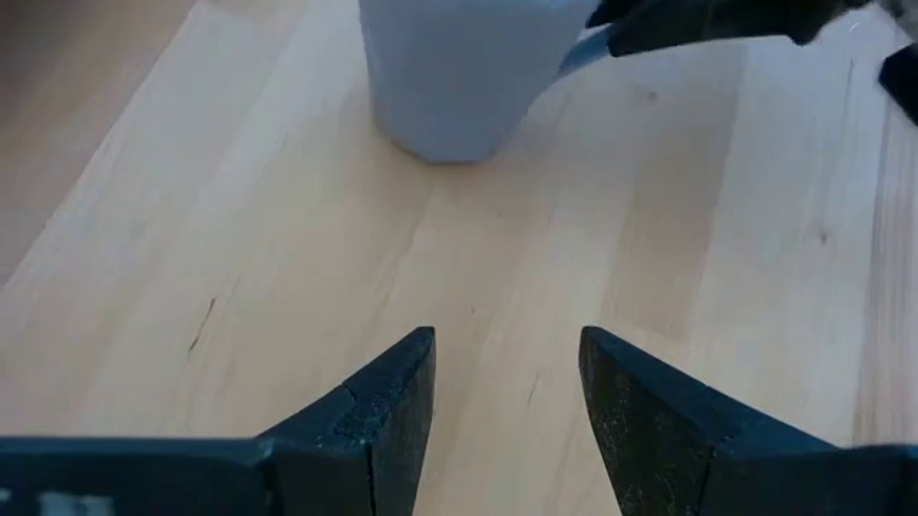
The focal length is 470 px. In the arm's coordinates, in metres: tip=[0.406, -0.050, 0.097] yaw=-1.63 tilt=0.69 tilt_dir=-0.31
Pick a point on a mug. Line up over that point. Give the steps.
Mug: pixel (466, 56)
Spot straight below the gripper: (440, 377)
Gap right in the image ≈ -0.006 m (measured parallel to the ground, though from here the point appears right of the landing spot)
Gap up in the image ≈ 0.096 m
Image right, in the arm's axes = (cos(yaw), sin(yaw)) = (cos(-1.63), sin(-1.63)) = (-0.059, -0.998)
Image up, in the arm's axes = (-sin(yaw), cos(yaw)) = (0.998, -0.059)
Move = gap right × image right + gap up × image up = -0.006 × (-0.059, -0.998) + 0.096 × (0.998, -0.059) = (0.096, 0.000) m
Goal = tip + move = (0.406, -0.050) + (0.096, 0.000) = (0.502, -0.050) m
Length of the move = √(0.096² + 0.000²) = 0.096 m
Lined up before the move (within 0.02 m)? 0.096 ≥ 0.02, so no
